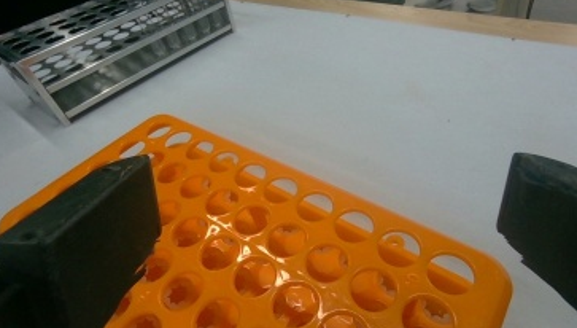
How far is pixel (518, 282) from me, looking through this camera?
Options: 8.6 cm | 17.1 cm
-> 17.1 cm
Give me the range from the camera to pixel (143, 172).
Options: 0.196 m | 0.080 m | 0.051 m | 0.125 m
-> 0.080 m
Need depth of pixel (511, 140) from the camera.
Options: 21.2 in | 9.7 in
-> 9.7 in
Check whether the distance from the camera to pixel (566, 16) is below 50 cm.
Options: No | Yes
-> No
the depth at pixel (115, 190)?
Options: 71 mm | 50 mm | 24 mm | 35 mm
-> 71 mm
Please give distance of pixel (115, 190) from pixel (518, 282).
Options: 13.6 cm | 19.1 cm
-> 19.1 cm
